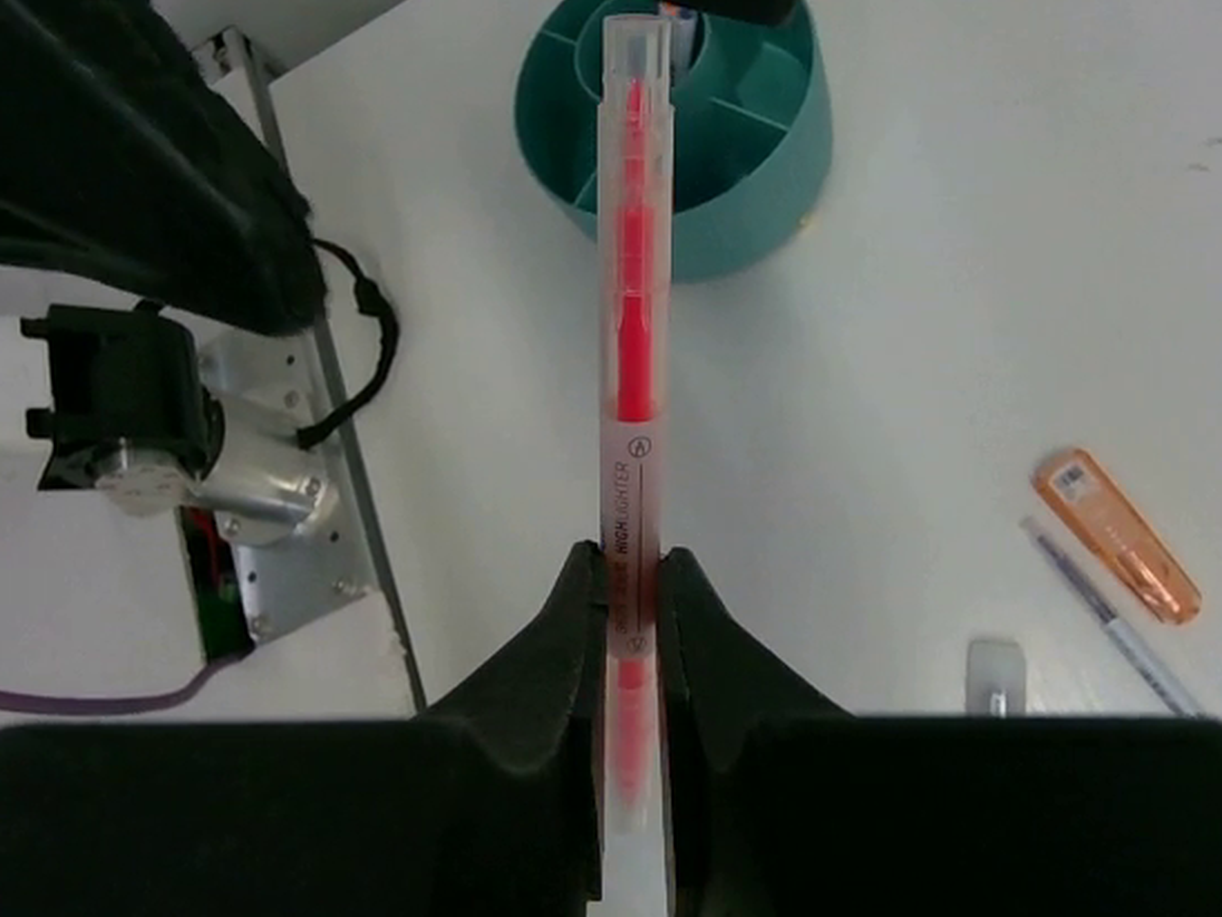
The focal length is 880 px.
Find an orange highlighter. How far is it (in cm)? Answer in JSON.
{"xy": [1073, 483], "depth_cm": 38.9}
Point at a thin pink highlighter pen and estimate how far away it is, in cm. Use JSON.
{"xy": [638, 123], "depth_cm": 10.8}
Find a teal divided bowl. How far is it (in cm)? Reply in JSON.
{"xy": [761, 201], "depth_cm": 40.1}
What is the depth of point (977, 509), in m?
0.409
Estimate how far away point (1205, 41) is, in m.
0.425
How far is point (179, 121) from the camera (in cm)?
6.6
